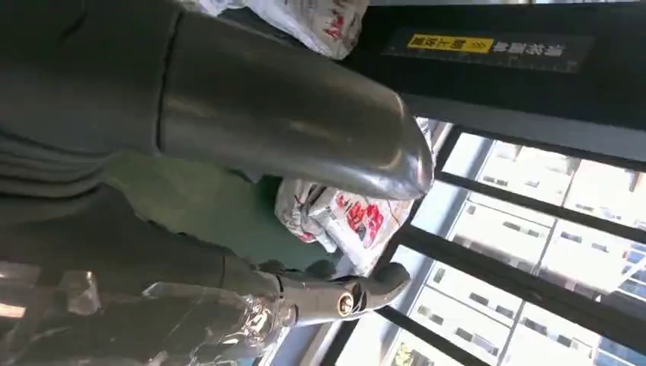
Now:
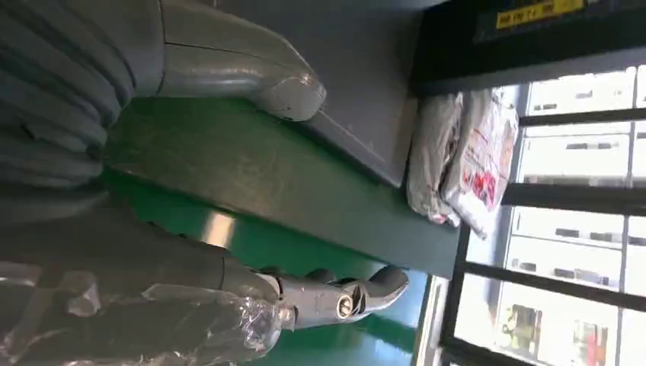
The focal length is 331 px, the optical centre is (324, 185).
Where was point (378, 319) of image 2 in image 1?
hidden
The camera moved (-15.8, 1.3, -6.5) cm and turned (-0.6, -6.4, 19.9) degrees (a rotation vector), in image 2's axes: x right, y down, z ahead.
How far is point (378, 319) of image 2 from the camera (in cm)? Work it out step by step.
Match in image 1: hidden, so can't triangulate
Depth: about 65.8 cm
